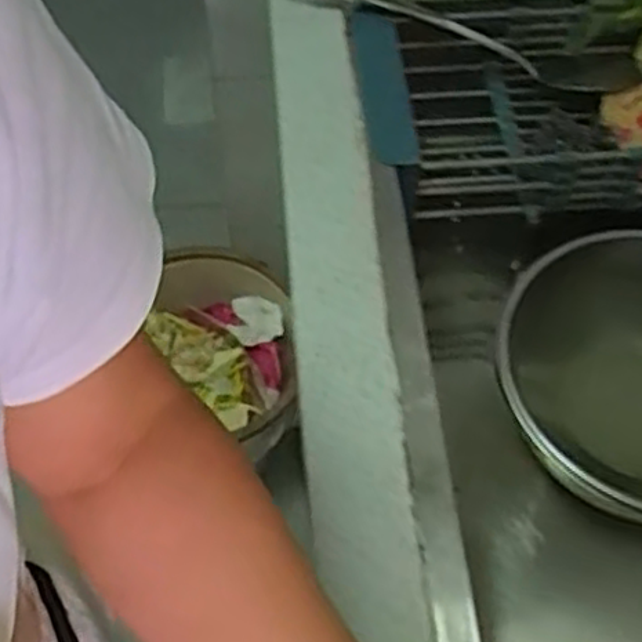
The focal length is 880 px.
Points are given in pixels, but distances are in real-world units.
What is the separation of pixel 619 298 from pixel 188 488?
54.5 centimetres

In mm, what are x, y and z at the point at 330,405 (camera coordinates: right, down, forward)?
(6, 55, 596)

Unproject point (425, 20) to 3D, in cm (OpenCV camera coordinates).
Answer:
(9.7, -27.9, 79.7)

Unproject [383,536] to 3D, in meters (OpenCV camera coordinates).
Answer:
(0.037, 0.128, 0.548)

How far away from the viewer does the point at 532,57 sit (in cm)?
86.8

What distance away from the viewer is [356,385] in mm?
604

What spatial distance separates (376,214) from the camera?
68.9 cm

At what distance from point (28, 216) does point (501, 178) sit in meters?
0.594

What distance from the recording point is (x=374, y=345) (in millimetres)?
619

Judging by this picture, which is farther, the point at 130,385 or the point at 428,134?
the point at 428,134

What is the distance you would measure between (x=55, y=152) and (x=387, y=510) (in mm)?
376

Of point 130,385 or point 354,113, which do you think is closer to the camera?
point 130,385

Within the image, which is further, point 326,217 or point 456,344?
point 456,344

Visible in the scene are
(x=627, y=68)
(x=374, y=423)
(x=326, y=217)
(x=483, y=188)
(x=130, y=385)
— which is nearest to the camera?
(x=130, y=385)

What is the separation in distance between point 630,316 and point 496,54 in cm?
27.8

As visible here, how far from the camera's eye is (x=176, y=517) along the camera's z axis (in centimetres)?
37.3

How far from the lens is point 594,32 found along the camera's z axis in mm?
839

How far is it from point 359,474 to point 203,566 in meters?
0.204

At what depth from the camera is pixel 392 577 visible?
21.14 inches

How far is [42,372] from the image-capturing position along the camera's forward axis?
284 millimetres

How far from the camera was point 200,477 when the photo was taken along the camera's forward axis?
1.240ft

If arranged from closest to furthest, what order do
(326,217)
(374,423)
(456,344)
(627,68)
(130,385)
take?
(130,385) < (374,423) < (326,217) < (627,68) < (456,344)

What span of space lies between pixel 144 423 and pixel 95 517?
42 millimetres
